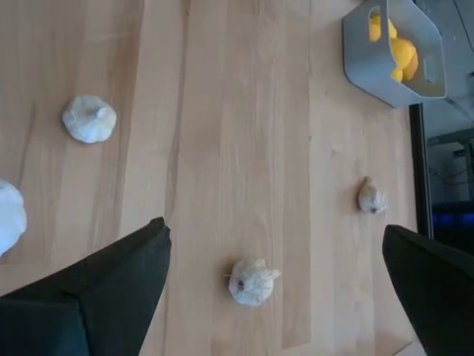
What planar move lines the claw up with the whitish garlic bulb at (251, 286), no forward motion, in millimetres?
12 left / 138 down
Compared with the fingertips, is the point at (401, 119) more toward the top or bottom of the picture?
top
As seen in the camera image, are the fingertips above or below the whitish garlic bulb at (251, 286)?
above
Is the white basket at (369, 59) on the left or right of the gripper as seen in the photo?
right
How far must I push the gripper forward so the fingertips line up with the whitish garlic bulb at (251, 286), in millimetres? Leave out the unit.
145
